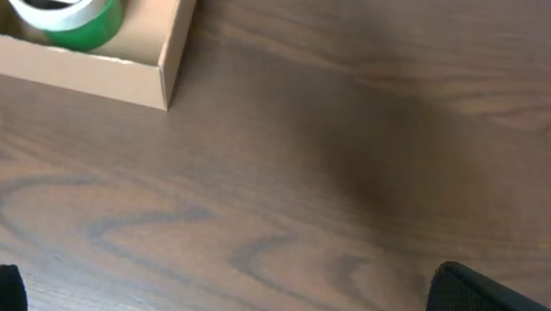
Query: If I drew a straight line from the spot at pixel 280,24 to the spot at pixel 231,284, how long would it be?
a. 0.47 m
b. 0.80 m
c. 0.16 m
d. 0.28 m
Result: d. 0.28 m
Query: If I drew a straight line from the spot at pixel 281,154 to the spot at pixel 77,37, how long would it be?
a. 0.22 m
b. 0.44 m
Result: a. 0.22 m
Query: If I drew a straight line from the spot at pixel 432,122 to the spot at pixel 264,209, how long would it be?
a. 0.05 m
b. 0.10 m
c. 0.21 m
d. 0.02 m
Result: c. 0.21 m
